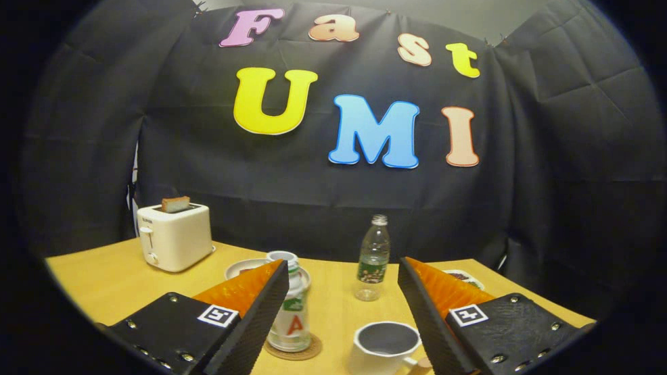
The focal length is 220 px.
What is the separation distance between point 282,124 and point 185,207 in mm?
467

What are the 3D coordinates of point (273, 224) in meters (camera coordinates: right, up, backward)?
(-0.215, -0.154, -0.767)

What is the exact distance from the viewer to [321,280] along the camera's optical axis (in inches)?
20.75

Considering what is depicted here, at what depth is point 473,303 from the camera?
74 mm

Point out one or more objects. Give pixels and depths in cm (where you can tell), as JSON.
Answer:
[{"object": "round cork coaster", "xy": [296, 351]}, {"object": "white cup", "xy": [383, 351]}, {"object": "small white juice bottle", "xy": [293, 319]}, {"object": "white plate", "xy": [239, 266], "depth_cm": 47.0}, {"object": "small patterned disc", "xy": [468, 276], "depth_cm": 50.9}, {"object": "white toaster", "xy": [174, 238], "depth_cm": 38.8}]

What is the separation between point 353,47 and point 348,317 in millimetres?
1071

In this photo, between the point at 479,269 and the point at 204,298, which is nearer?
the point at 204,298

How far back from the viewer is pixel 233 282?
0.355ft

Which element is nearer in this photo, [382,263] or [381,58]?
[382,263]

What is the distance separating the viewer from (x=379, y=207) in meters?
0.799

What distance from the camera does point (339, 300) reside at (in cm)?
42.8

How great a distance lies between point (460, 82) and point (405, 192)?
2.245 ft

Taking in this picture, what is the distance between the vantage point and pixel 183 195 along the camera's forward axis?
2.382ft

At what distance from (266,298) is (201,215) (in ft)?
1.734

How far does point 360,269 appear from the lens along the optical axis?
1.461ft

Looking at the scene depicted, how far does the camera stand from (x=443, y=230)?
2.699ft

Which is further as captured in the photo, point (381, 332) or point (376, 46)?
point (376, 46)

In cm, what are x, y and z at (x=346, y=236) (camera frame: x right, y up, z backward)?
(4.4, -20.7, -79.2)
